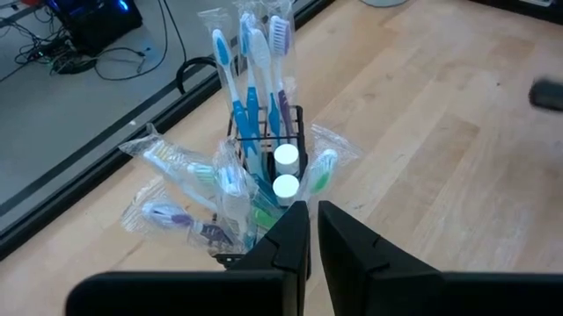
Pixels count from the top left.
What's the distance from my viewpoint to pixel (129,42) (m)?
2.074 meters
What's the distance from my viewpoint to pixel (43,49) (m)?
2.016 meters
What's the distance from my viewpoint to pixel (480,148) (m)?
0.355 meters
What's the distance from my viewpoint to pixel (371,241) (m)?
0.072 meters
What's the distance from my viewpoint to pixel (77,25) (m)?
1.894 meters
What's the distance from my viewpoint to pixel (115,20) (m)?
2.053 meters
